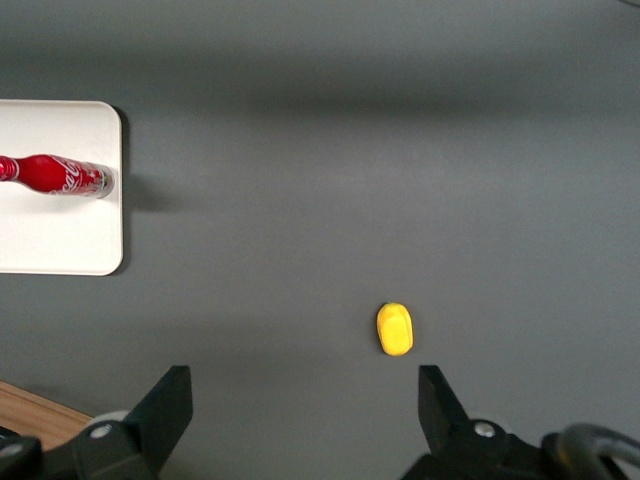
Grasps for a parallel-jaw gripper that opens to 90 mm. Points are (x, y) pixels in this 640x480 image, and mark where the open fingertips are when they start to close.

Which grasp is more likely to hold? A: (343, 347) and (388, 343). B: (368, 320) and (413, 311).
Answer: B

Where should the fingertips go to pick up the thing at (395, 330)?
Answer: [[370, 328], [415, 323]]

